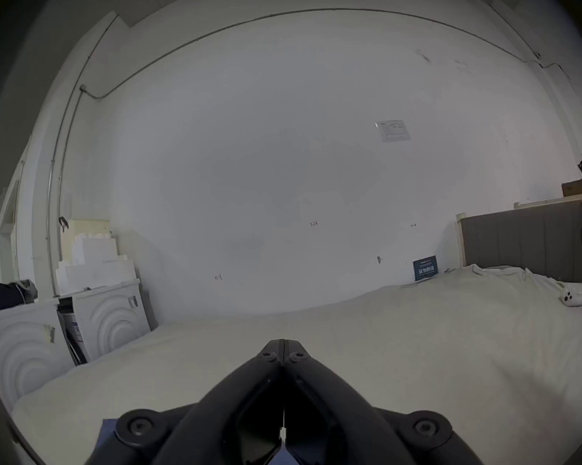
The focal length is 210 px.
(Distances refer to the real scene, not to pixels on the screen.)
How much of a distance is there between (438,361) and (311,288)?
85.1cm

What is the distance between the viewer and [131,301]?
1033 mm

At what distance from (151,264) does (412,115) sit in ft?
7.111

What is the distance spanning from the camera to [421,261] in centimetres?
112.4

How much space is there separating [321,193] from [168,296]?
1242 mm

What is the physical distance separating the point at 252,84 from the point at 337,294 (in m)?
1.572

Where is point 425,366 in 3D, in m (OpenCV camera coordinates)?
(0.331, 0.314, 0.361)

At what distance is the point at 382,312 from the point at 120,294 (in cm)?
145.3

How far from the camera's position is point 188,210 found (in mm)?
1268

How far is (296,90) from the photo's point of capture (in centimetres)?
125.1

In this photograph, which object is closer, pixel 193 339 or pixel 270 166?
pixel 193 339

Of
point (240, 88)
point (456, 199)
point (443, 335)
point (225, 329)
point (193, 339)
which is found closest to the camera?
point (443, 335)

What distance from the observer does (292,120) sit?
48.84 inches

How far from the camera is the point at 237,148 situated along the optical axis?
1.260 meters

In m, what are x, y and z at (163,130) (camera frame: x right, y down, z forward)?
(-0.994, -0.840, 1.326)

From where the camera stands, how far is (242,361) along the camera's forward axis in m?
0.576

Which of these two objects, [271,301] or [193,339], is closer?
[193,339]

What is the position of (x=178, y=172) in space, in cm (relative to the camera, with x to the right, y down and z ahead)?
(-78.3, -43.8, 129.1)

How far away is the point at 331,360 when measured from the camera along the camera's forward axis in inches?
20.09

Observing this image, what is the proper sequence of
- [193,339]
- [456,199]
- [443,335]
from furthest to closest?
[456,199] → [193,339] → [443,335]

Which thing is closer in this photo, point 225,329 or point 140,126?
point 225,329

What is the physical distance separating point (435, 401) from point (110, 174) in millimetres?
2395

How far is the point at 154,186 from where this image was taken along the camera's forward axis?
130.7 cm
